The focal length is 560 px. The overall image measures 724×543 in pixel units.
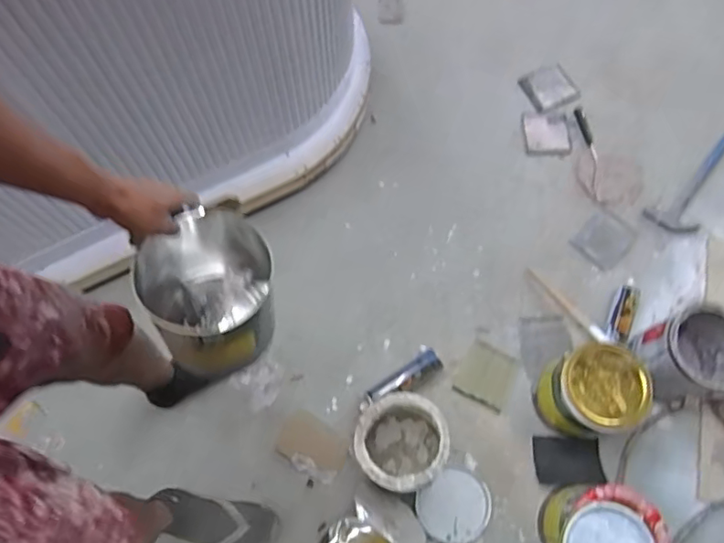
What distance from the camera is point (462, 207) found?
55.78 inches

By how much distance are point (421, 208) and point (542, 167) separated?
1.098 ft

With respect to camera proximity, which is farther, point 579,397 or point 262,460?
point 262,460

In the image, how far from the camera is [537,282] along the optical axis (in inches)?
52.54

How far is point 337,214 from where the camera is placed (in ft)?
4.76

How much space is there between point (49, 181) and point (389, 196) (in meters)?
1.00

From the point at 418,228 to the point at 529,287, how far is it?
0.31 m

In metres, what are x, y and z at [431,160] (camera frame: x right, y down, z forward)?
(0.181, -0.291, 1.473)

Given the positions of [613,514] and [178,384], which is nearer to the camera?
[613,514]

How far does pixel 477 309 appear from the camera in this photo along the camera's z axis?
4.380 ft

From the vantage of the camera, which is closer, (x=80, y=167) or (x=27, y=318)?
(x=80, y=167)

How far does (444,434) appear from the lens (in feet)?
3.33

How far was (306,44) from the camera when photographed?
118.4 cm

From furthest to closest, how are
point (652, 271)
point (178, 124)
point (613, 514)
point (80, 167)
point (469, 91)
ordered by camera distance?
point (469, 91) > point (652, 271) > point (178, 124) > point (613, 514) > point (80, 167)

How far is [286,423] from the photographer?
123.8 centimetres

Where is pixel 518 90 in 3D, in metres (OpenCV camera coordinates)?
(0.429, -0.497, 1.541)

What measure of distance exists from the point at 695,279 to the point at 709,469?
45.6 centimetres

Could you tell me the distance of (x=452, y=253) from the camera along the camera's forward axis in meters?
1.38

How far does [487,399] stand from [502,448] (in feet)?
0.35

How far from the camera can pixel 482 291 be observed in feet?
4.43

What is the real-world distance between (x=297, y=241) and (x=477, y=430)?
621 mm

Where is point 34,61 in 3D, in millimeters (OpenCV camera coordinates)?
(-491, -314, 843)

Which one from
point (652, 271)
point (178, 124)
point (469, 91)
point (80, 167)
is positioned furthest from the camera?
point (469, 91)
